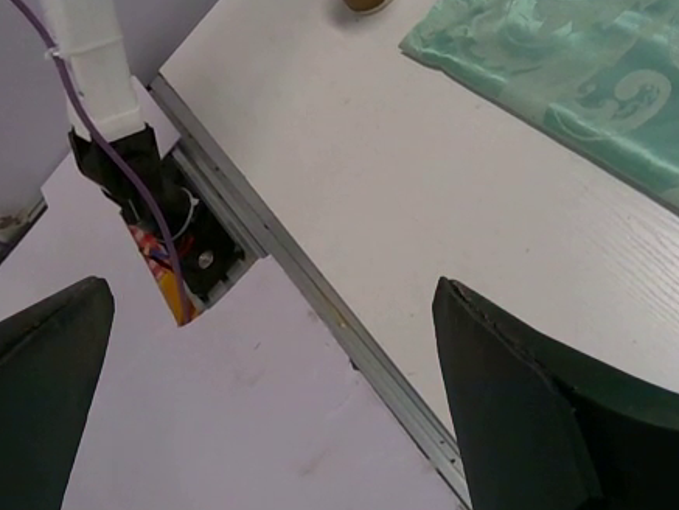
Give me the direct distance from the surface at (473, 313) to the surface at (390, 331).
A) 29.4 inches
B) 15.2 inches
B)
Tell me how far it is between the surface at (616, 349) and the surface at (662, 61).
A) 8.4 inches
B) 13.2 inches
A)
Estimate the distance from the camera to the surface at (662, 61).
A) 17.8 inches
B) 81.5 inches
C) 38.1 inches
A)
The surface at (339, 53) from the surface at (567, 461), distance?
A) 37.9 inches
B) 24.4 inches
B)
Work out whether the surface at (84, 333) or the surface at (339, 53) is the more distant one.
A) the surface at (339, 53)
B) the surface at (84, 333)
A)
